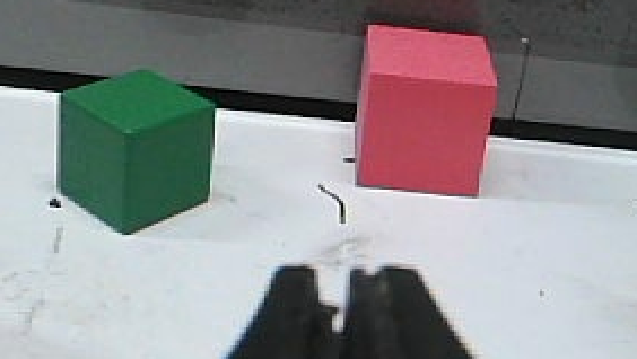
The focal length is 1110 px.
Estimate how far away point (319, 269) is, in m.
0.46
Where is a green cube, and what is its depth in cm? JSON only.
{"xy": [138, 134], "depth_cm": 44.8}
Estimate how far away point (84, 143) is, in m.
0.46
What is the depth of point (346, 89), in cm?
58.7
